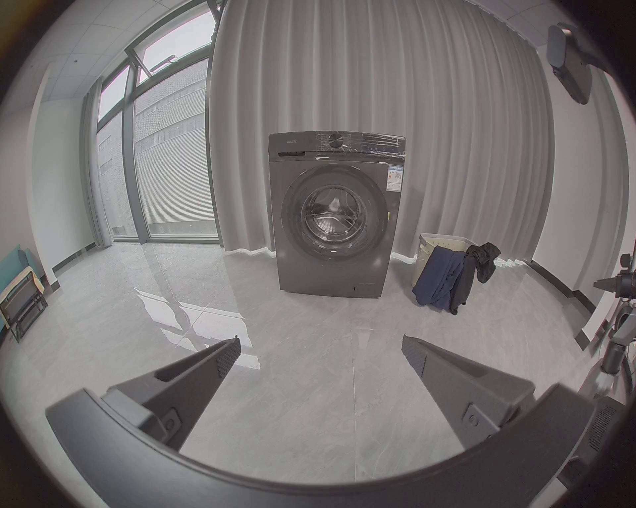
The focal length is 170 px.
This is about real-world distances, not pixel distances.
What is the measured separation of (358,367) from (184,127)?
90.77 inches

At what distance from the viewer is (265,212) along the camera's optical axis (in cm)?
134.1

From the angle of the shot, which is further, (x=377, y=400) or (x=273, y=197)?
(x=273, y=197)

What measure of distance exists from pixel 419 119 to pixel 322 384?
1706 mm

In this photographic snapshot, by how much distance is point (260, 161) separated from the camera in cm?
117.0

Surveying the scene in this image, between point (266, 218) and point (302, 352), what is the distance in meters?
1.051

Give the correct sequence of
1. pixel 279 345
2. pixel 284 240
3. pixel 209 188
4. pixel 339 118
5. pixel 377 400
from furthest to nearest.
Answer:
1. pixel 209 188
2. pixel 339 118
3. pixel 284 240
4. pixel 279 345
5. pixel 377 400

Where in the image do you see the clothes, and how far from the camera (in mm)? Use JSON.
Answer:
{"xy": [453, 274], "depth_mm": 739}

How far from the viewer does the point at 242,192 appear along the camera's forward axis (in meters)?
1.265

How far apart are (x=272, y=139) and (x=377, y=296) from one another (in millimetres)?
963

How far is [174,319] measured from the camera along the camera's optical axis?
74.9cm

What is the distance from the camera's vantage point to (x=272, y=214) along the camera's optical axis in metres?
0.813

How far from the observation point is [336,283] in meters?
0.935

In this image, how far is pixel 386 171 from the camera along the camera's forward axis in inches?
25.99

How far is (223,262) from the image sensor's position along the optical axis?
1.342 meters

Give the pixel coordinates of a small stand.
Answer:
[21, 297]

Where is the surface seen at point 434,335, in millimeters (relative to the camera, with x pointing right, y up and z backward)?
(568, -398, -697)

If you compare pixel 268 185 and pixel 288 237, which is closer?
pixel 288 237

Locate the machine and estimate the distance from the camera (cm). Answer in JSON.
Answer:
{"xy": [335, 214], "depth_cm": 79.2}

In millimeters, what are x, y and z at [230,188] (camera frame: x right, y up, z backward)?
(-718, 543, -1285)
